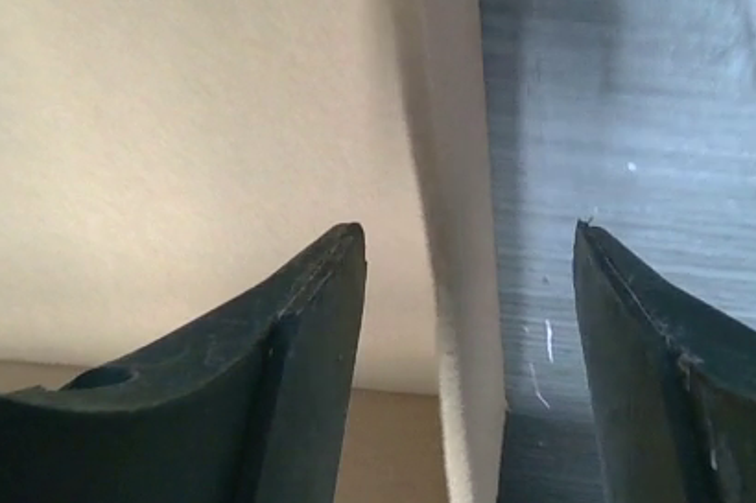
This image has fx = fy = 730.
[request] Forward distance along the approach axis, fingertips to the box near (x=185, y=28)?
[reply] About 6.0 centimeters.
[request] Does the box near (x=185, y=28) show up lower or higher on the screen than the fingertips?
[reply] Higher.
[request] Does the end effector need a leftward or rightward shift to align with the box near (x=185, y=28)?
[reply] Left.
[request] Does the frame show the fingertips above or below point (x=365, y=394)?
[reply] Above.
